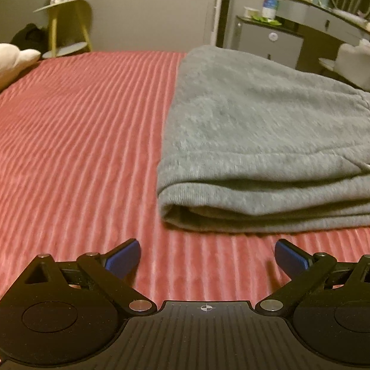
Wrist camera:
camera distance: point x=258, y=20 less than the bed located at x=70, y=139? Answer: no
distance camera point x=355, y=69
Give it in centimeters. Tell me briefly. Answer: Measured from the camera, point x=355, y=69 is 94.7 cm away.
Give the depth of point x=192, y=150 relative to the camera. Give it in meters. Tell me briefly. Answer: Point x=192, y=150 sits 0.181 m from the camera.
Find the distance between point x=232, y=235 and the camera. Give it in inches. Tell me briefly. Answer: Along the camera's viewing axis, point x=232, y=235 is 7.4 in out.
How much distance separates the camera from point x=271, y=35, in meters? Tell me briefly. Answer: From the lens, point x=271, y=35 is about 1.108 m away.
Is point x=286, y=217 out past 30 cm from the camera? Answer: no
